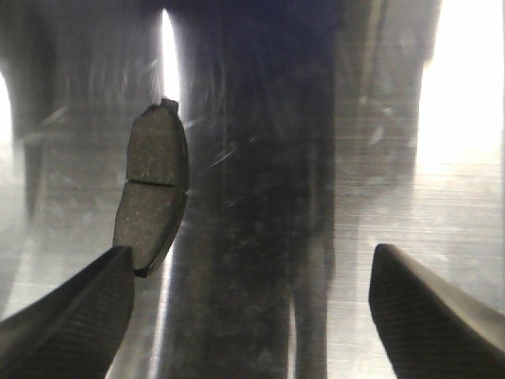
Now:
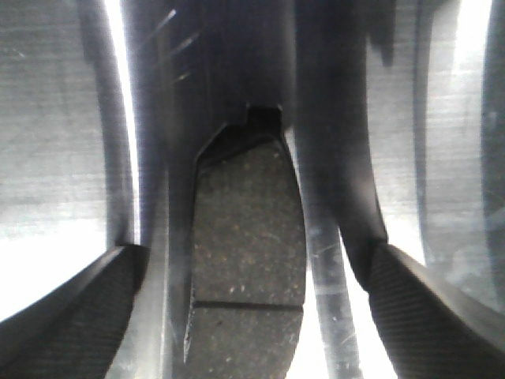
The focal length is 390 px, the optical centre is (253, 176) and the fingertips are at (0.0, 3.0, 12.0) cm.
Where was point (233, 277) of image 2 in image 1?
[143, 168]
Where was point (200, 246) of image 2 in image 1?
[131, 152]
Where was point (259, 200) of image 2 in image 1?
[158, 132]
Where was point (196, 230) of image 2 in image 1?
[130, 144]
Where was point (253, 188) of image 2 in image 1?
[156, 126]
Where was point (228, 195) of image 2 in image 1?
[145, 128]
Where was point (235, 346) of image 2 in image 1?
[141, 205]
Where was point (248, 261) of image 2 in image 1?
[151, 160]
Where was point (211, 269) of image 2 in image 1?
[134, 163]
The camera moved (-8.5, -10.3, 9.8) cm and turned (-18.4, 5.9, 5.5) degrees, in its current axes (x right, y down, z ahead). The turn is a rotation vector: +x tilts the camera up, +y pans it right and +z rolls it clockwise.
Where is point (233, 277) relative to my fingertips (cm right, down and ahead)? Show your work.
Same point in image 1: (143, 168)
Lens distortion: small
Corrected for the turn = (143, 168) rotated by (18.4, -5.9, -5.5) degrees = (83, 49)
Parallax in y = 49 − 277 = -228 px
Pixels from centre = 49 − 176 = -127 px
Depth = (focal length × move down − pixels from centre × move ahead) ÷ parallax = (390 × (-10.3) − (-127) × 9.8) ÷ (-228) = (-4017 − (-1244.6)) ÷ (-228) = -2772.4 ÷ (-228) = 12.2 cm
Right of the camera = (x − centre x) × depth ÷ focal length = (233 − 253) × 12.2 ÷ 390 = -0.6 cm
Down from the camera = (y − centre y) × depth ÷ focal length = (277 − 176) × 12.2 ÷ 390 = 3.2 cm
Offset = (right, down, depth) − fingertips = (-0.6, 3.2, 12.2) − (0.0, 3.0, 12.0) = (-0.6, 0.2, 0.2) cm
Between the fingers? yes
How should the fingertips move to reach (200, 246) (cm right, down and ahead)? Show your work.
Same point in image 1: (131, 152)
Lens distortion: small
Corrected for the turn = (131, 152) rotated by (18.4, -5.9, -5.5) degrees = (66, 31)
Parallax in y = 31 − 246 = -215 px
Pixels from centre = 31 − 176 = -145 px
Depth = (focal length × move down − pixels from centre × move ahead) ÷ parallax = (390 × (-10.3) − (-145) × 9.8) ÷ (-215) = (-4017 − (-1421)) ÷ (-215) = -2596 ÷ (-215) = 12.1 cm
Right of the camera = (x − centre x) × depth ÷ focal length = (200 − 253) × 12.1 ÷ 390 = -1.6 cm
Down from the camera = (y − centre y) × depth ÷ focal length = (246 − 176) × 12.1 ÷ 390 = 2.2 cm
Offset = (right, down, depth) − fingertips = (-1.6, 2.2, 12.1) − (0.0, 3.0, 12.0) = (-1.6, -0.8, 0.1) cm
Between the fingers? yes
